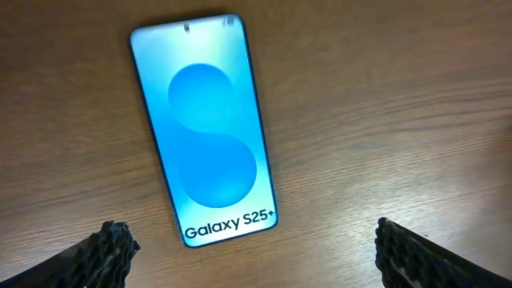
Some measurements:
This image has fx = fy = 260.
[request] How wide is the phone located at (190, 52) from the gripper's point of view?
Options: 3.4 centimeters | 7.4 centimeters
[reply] 7.4 centimeters
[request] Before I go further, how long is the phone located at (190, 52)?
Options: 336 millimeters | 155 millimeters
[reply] 155 millimeters
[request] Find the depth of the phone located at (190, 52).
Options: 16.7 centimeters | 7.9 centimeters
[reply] 16.7 centimeters
